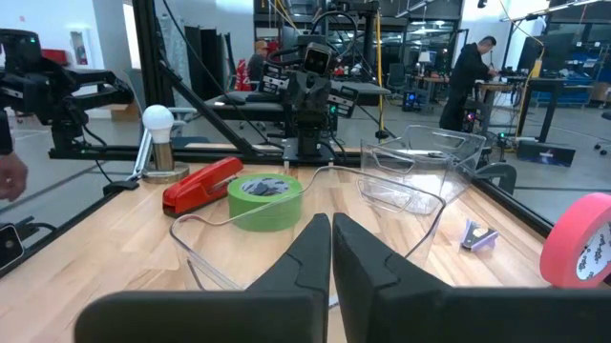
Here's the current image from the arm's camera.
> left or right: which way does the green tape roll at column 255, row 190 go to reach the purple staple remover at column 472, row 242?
right
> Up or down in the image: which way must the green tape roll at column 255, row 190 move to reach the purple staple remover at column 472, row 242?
down
